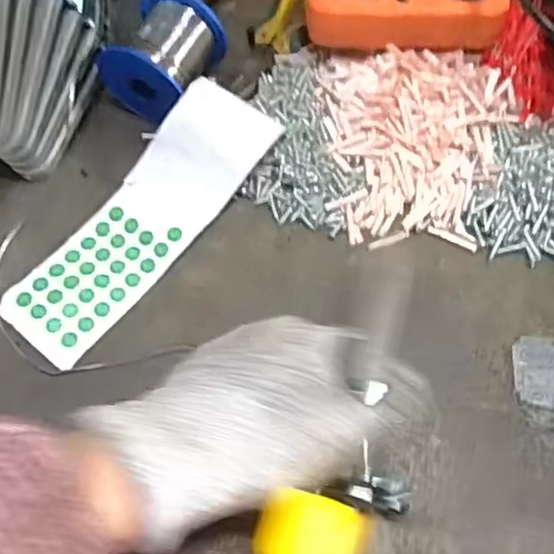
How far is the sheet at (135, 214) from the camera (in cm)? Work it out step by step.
Endpoints: (247, 102), (30, 344)
Physical span ≈ 20.1 cm
Apparent span = √((247 - 30)² + (344 - 102)²) = 325 px
Focal length ≈ 640 px
Distance from the camera = focal length · physical span / apparent span = 640 · 20.1 / 325 = 39.6 cm
